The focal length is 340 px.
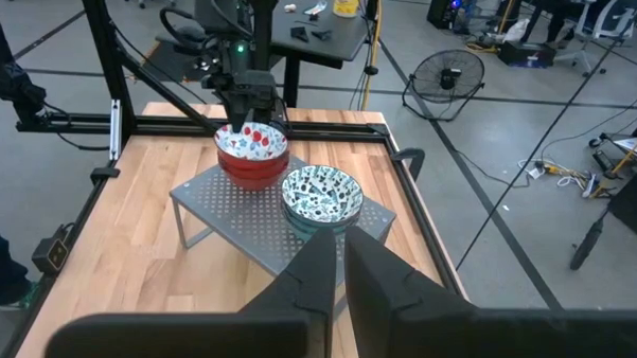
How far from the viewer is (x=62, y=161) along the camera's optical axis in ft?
6.207

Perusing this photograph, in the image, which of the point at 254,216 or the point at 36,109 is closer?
the point at 254,216

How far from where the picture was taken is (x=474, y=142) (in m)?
2.704

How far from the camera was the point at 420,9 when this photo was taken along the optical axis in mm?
5442

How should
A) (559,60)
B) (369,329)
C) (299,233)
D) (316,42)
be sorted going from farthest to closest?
(559,60)
(316,42)
(299,233)
(369,329)

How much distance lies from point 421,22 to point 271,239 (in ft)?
17.237

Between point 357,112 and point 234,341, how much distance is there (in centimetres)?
113.8

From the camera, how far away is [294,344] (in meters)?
0.035

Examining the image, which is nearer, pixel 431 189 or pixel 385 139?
pixel 385 139

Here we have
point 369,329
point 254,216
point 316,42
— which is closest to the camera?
point 369,329

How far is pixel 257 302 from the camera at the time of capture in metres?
0.060

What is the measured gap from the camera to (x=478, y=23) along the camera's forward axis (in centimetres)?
472.5

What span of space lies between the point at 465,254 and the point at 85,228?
66.42 inches

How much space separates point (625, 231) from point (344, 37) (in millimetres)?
2138

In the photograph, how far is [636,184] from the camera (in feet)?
6.705

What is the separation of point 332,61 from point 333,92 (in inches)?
72.17

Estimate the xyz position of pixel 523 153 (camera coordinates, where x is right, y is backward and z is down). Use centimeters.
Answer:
(157.2, -267.2, -20.0)

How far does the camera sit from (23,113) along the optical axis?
0.834m

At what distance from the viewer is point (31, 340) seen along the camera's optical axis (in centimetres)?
49.3

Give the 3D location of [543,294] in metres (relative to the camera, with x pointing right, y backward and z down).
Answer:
(1.095, -1.686, 0.566)

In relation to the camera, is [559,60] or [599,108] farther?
[559,60]

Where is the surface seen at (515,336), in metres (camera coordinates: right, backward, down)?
(0.021, -0.036, 0.017)
